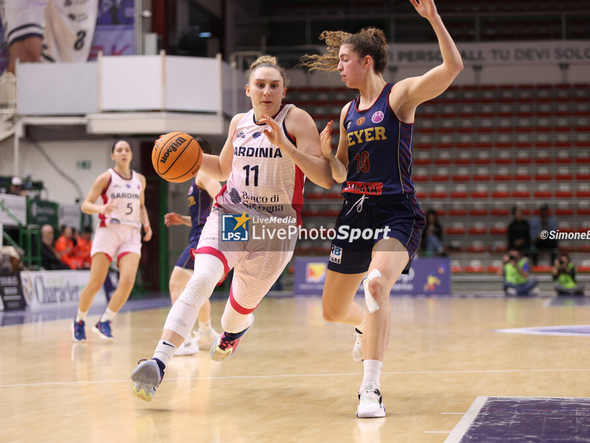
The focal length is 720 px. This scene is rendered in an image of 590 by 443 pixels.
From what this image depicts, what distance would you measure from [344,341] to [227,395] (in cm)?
335

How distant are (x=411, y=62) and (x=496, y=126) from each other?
3.41 metres

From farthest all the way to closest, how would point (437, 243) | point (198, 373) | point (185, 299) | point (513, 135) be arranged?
point (513, 135)
point (437, 243)
point (198, 373)
point (185, 299)

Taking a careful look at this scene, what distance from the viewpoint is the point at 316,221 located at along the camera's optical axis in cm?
2133

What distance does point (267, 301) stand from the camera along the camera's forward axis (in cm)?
1598

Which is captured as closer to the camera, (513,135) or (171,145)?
(171,145)

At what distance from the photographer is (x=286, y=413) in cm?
396

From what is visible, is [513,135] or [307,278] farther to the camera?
[513,135]

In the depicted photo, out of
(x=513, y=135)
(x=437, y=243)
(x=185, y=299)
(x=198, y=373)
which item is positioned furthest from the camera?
(x=513, y=135)

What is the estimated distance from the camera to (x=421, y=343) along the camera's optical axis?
7600 mm

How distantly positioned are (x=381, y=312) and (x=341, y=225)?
1.96ft

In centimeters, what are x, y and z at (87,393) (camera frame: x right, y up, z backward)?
(-133, -110, -459)

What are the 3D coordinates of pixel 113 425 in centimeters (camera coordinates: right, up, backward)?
(-91, -103, -362)

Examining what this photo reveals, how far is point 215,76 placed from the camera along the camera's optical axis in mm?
17998

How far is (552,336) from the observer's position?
810 cm

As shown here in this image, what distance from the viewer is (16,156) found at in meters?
18.4

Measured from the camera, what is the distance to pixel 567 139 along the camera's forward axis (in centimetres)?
2265

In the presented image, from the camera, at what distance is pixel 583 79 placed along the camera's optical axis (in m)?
23.8

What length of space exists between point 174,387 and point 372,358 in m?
1.53

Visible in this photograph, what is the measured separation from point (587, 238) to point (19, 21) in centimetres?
1614

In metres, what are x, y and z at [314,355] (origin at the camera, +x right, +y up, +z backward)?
(0.18, -1.23, -6.61)

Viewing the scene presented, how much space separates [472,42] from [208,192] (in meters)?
18.6

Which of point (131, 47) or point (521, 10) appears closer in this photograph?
point (131, 47)
